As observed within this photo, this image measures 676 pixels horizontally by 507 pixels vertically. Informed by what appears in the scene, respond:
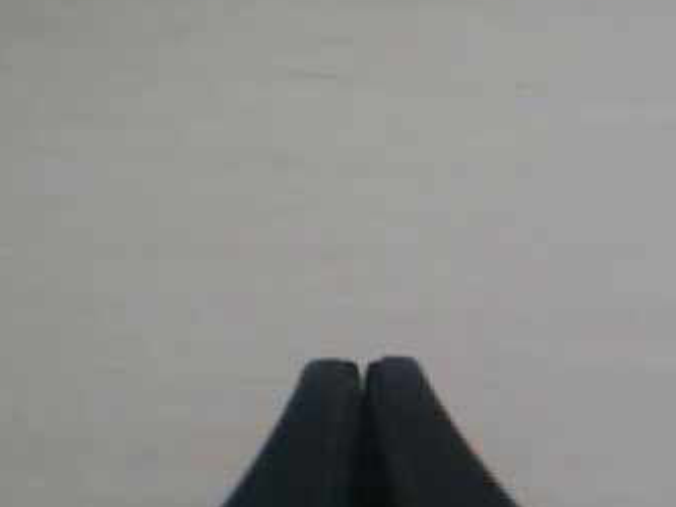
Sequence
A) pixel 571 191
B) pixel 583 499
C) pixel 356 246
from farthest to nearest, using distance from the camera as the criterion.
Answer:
pixel 571 191 → pixel 356 246 → pixel 583 499

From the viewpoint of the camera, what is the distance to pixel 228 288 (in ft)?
1.347

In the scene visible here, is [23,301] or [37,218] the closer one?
[23,301]

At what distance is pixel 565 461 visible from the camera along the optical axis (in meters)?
0.343

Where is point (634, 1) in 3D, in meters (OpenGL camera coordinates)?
(0.192, 0.163, -0.635)

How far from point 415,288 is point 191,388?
3.94 inches

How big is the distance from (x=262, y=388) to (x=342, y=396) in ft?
0.874

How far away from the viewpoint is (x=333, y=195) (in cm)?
46.1

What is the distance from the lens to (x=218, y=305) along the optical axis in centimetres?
40.3

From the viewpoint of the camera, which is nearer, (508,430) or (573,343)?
(508,430)

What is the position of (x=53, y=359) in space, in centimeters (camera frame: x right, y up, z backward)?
(-10.5, -3.9, -37.9)

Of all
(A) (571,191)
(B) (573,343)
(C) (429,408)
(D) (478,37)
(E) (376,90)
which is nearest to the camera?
(C) (429,408)

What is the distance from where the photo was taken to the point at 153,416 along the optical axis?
0.358 m

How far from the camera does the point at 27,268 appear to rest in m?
0.421

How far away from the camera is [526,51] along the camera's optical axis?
0.577m

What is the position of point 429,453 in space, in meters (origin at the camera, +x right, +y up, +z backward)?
(0.008, -0.018, -0.094)

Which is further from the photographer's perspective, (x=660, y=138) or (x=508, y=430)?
(x=660, y=138)

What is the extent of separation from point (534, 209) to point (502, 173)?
0.032 meters

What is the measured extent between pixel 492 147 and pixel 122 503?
25.7 cm

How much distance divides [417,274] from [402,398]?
0.313 metres

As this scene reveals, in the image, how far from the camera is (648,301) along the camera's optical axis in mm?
404

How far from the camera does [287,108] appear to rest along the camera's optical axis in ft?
1.720

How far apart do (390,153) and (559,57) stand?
0.144 metres
